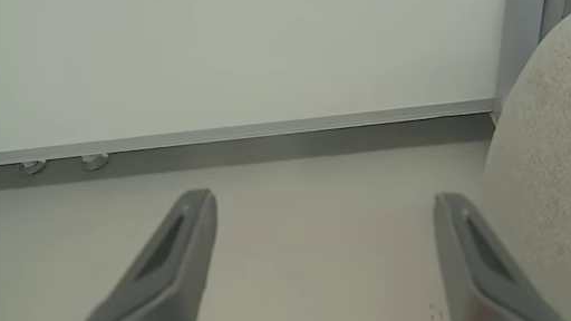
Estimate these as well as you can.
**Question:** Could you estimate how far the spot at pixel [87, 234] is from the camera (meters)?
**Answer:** approx. 0.716 m

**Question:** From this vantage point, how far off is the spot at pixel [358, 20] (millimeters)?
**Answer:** approx. 608 mm

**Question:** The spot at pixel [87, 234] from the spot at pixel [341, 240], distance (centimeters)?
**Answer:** approx. 33.6 cm

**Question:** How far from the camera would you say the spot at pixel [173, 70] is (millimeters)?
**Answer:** approx. 656 mm

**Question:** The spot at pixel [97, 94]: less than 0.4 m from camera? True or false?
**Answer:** false

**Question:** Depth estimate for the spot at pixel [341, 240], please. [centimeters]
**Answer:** approx. 63.9 cm

